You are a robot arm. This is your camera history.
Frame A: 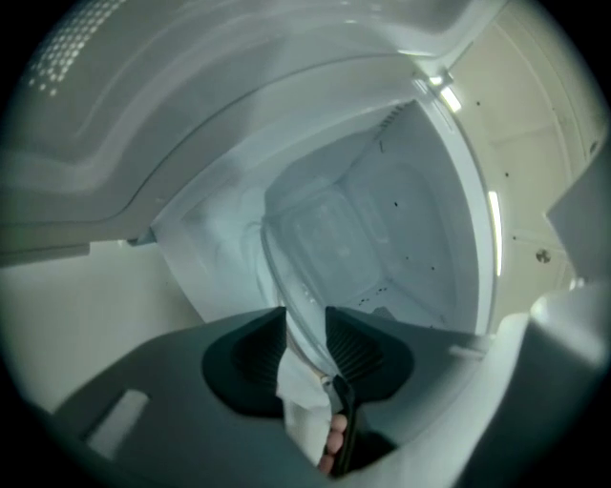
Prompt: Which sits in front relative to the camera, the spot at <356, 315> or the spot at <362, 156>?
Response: Looking at the spot at <356, 315> and the spot at <362, 156>, the camera sits closer to the spot at <356, 315>.

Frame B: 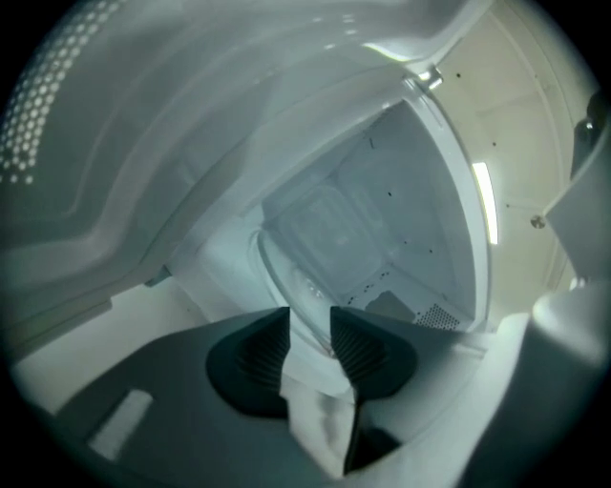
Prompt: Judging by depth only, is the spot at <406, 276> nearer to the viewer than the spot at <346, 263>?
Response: Yes

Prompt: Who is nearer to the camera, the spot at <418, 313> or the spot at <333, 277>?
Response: In the comparison between the spot at <418, 313> and the spot at <333, 277>, the closer to the camera is the spot at <418, 313>.

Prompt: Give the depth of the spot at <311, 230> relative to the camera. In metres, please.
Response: From where the picture was taken, the spot at <311, 230> is about 0.343 metres away.

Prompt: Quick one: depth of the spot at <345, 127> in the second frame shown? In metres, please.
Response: Looking through the camera, the spot at <345, 127> in the second frame shown is about 0.074 metres away.

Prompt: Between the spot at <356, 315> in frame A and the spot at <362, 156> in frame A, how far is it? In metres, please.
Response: A straight line from the spot at <362, 156> in frame A to the spot at <356, 315> in frame A would be 0.201 metres long.

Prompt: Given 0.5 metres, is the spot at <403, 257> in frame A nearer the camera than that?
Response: Yes

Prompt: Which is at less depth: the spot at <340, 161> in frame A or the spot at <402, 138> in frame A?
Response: Comparing the spot at <340, 161> in frame A with the spot at <402, 138> in frame A, the nearer to the camera is the spot at <402, 138> in frame A.

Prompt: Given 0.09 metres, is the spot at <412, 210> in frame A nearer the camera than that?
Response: No

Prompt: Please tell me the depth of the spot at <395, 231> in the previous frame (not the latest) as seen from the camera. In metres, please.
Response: Relative to the camera, the spot at <395, 231> in the previous frame (not the latest) sits at a depth of 0.240 metres.

